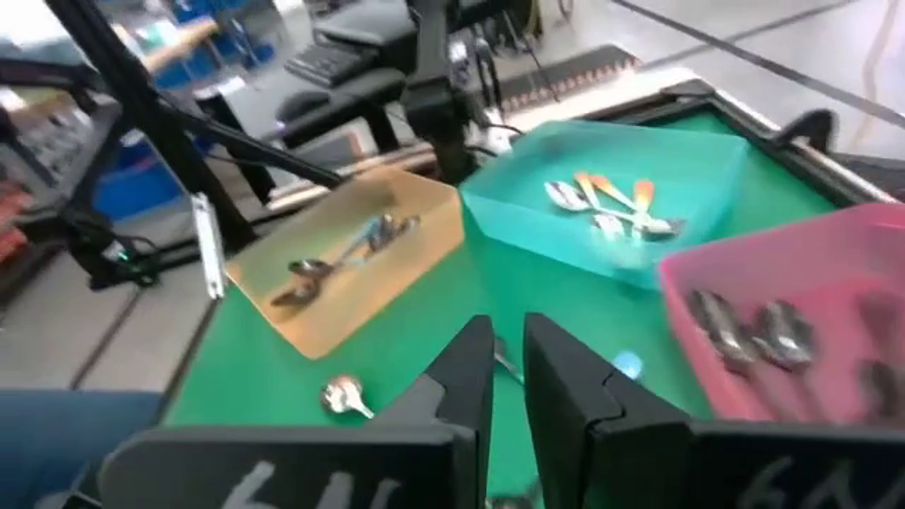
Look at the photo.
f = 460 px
Q: Fingertips: closer than 89 centimetres to the pink tray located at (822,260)? Answer yes or no.
A: Yes.
